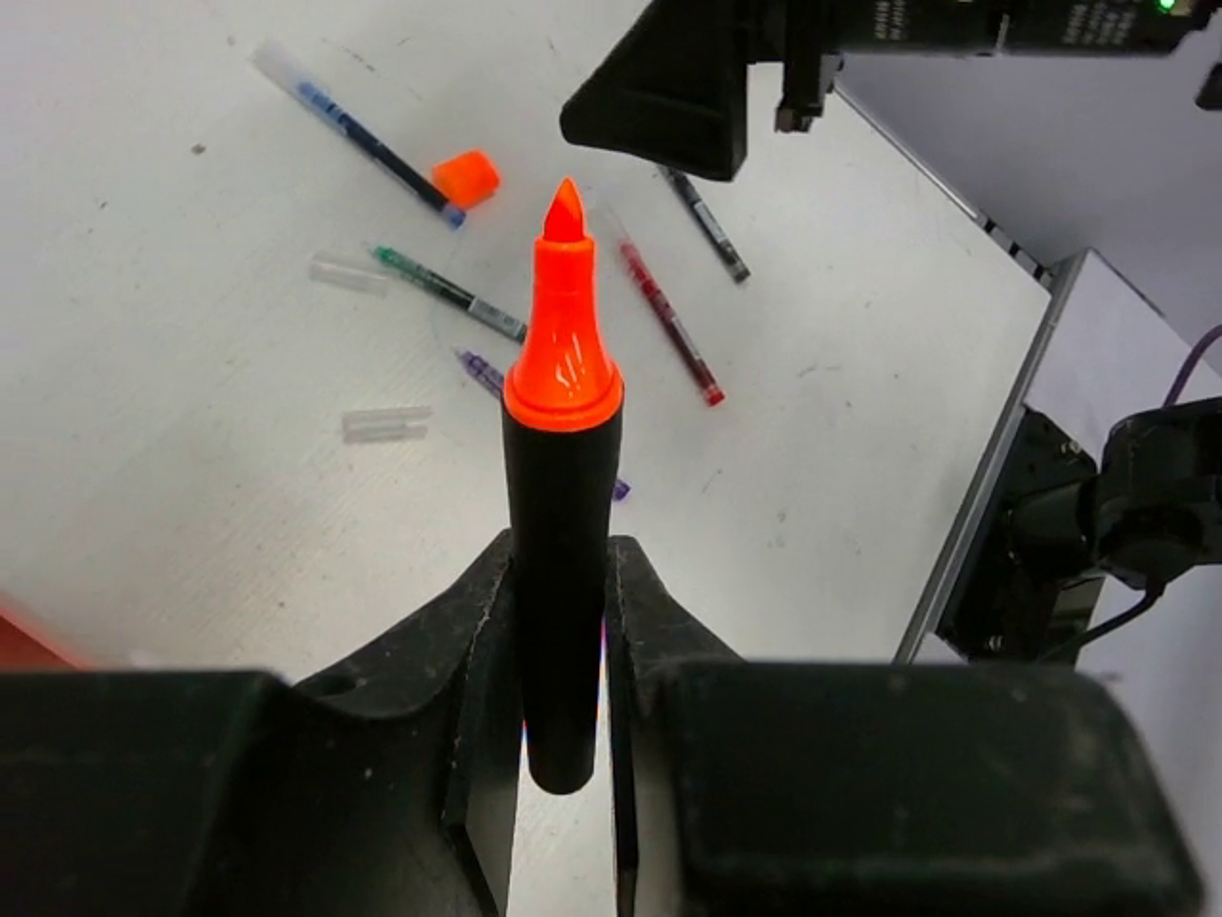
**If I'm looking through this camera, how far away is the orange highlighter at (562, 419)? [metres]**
The depth is 0.098 metres.

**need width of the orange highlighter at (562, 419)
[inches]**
Probably around 0.6 inches.

